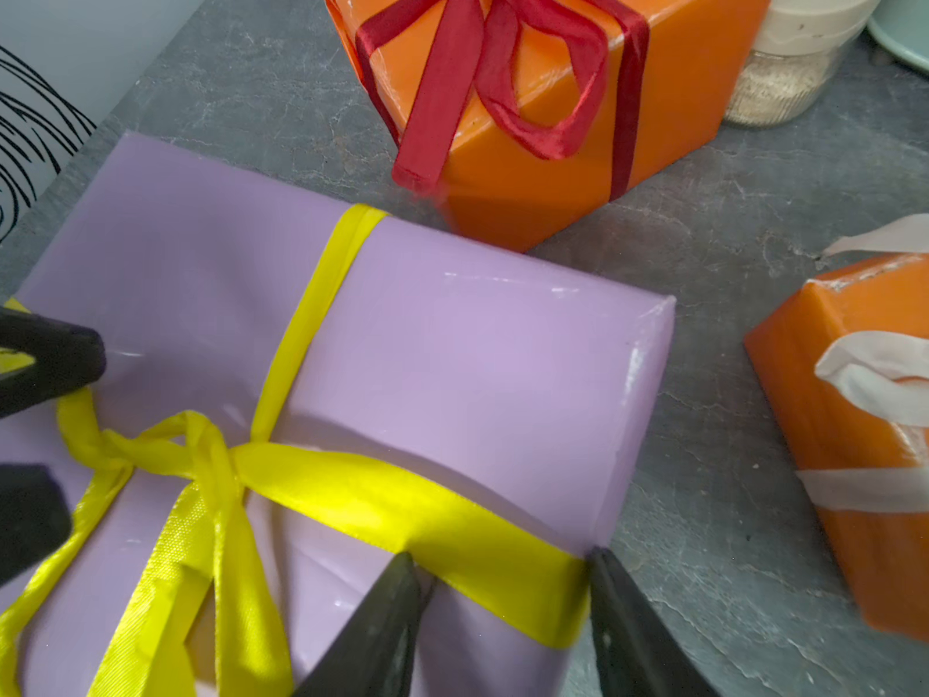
Trimming the image from the top edge downward, which of the yellow ribbon located at (353,492) or the dark red ribbon located at (473,49) stays visible longer? Answer in JSON.
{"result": "the yellow ribbon"}
Trimming the image from the top edge downward, which of the yellow ribbon located at (353,492) or the dark red ribbon located at (473,49) stays visible longer? Answer in JSON.
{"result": "the yellow ribbon"}
